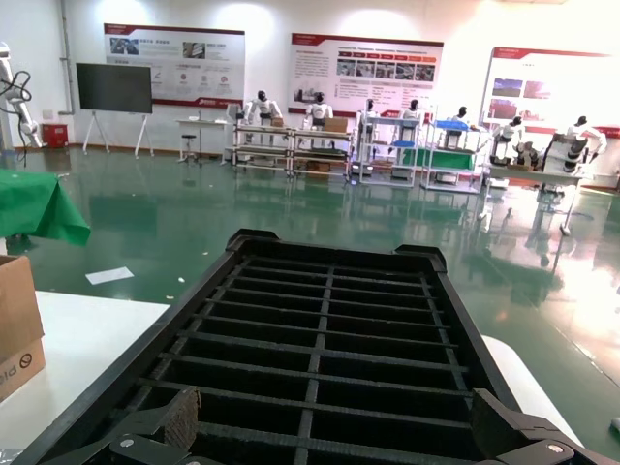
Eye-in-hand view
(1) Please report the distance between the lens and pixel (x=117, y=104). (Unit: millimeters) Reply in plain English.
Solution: Relative to the camera, pixel (x=117, y=104) sits at a depth of 6355 mm.
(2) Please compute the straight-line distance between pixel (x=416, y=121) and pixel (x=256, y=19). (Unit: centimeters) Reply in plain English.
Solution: Taking depth into account, pixel (x=416, y=121) and pixel (x=256, y=19) are 310.2 cm apart.
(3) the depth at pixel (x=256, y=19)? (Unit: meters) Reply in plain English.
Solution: The z-distance from the camera to pixel (x=256, y=19) is 6.165 m.
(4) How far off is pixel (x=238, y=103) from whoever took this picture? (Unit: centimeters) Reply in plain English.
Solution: The z-distance from the camera to pixel (x=238, y=103) is 649.7 cm.
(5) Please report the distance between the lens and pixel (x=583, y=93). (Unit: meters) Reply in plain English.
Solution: Pixel (x=583, y=93) has a depth from the camera of 5.768 m.
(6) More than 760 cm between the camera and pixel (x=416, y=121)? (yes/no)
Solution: no
